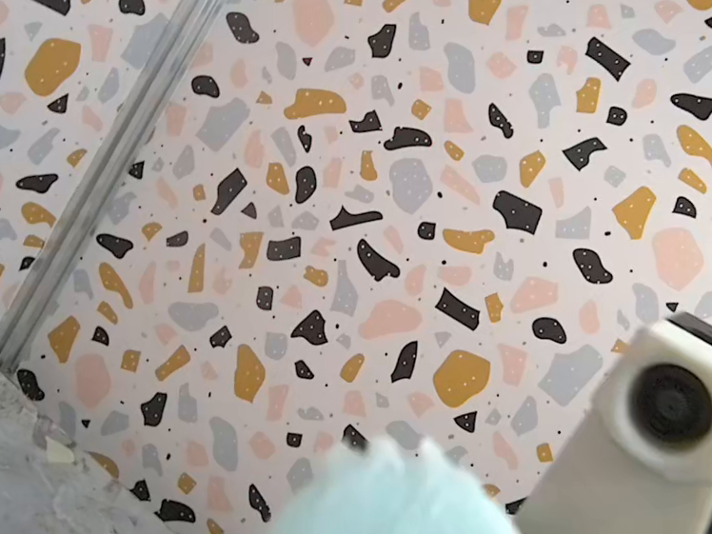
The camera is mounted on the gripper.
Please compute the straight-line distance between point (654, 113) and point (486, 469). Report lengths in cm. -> 41.1 centimeters or so.
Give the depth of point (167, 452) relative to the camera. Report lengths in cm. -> The depth is 79.3 centimeters.
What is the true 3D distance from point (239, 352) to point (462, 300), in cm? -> Straight line: 27.2 centimeters.
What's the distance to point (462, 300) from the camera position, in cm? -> Roughly 71.9 centimeters.
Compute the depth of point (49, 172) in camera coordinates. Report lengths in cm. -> Its depth is about 76.5 centimeters.
